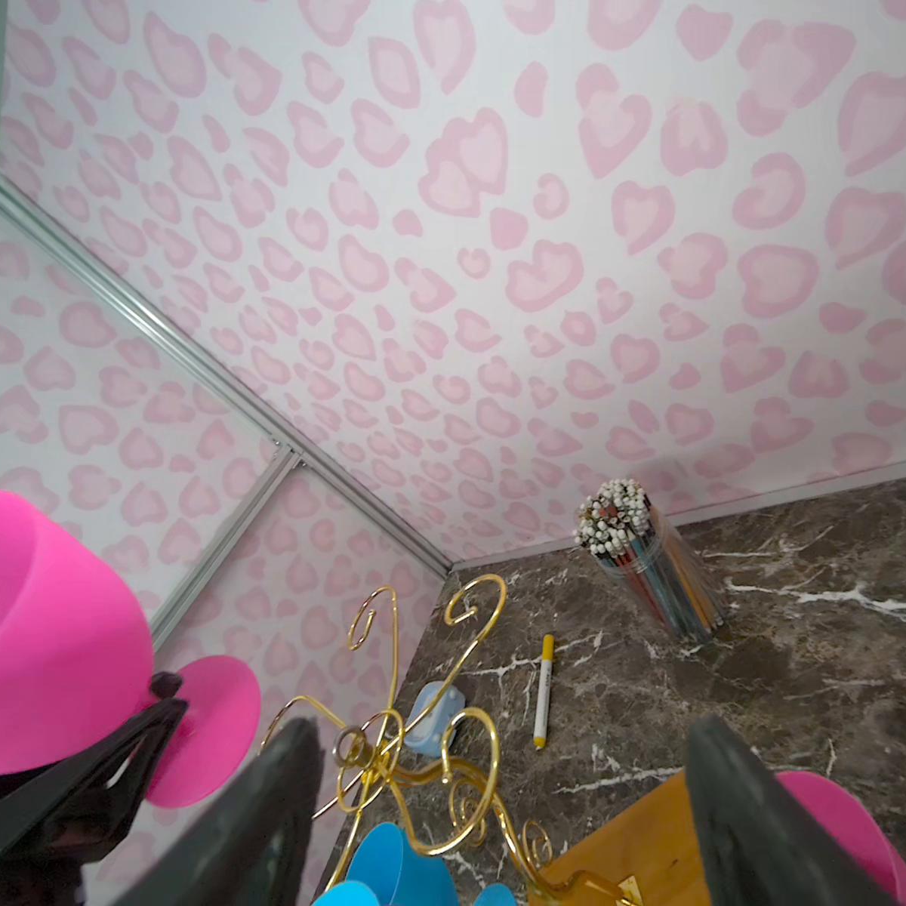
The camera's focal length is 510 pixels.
Prompt: In the tool frame, what's the up/down move from the current aim to the gold rack at pixel (363, 756)? Measure in cm.
Response: down: 20.5

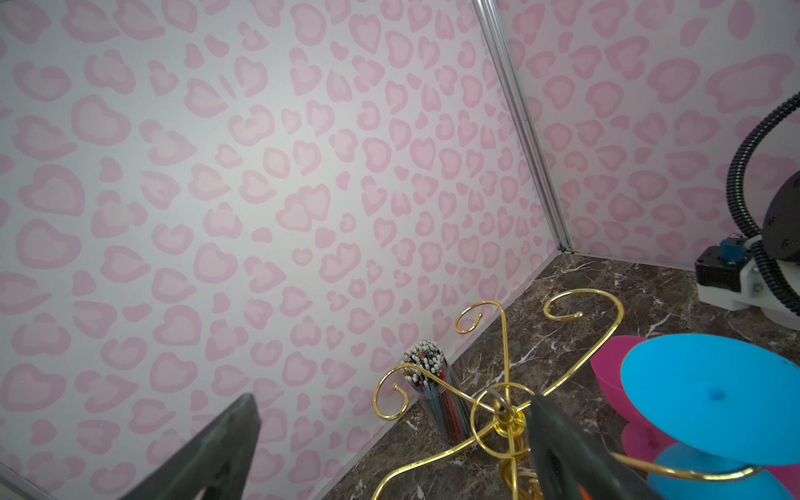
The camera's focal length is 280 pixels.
Prompt: In the tool frame, what's the up/down move from the current aim to the gold rack at pixel (506, 424)? Measure in cm.
Response: down: 12.0

